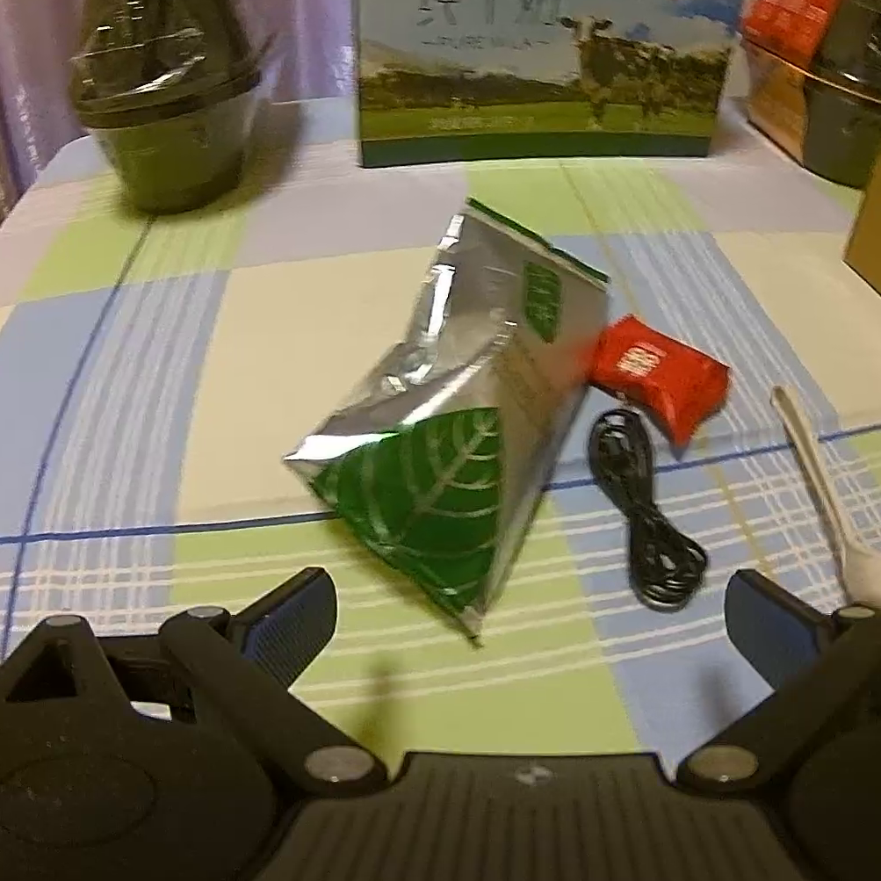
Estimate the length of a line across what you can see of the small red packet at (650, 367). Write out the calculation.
Physical span ≈ 6.1 cm
Edge pixels: (603, 332), (711, 413)
Span in the image = √((711 - 603)² + (413 - 332)²) = 135 px
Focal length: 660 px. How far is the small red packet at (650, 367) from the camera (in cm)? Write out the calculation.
Distance = focal length · physical span / span in the image = 660 · 6.1 / 135 = 29.8 cm
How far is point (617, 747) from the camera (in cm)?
18.0
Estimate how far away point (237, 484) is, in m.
0.237
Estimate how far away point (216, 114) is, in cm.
33.3
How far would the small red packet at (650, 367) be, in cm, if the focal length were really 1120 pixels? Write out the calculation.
Distance = focal length · physical span / span in the image = 1120 · 6.1 / 135 = 50.6 cm
